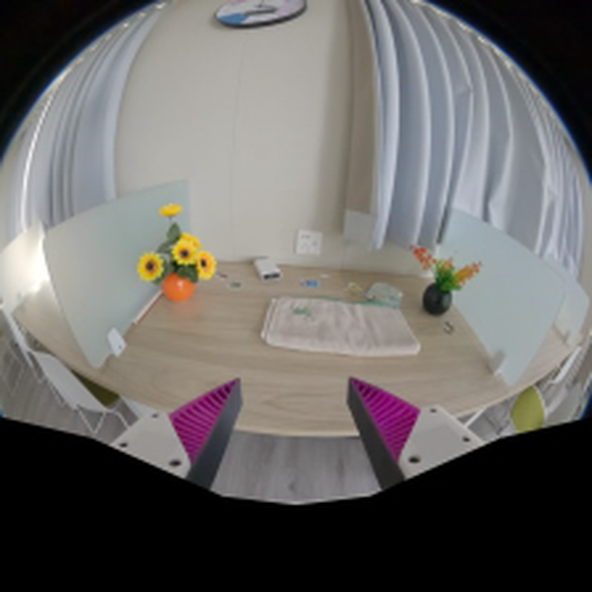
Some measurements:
**Question:** Tell me the distance from the viewpoint to point 358,175. Give it in metres.
**Answer:** About 0.60 m

**Question:** Range to point 387,424 (metres)?
**Answer:** About 0.09 m

**Question:** From this vantage point, how far off is point 395,247 (metres)?
**Answer:** About 0.82 m

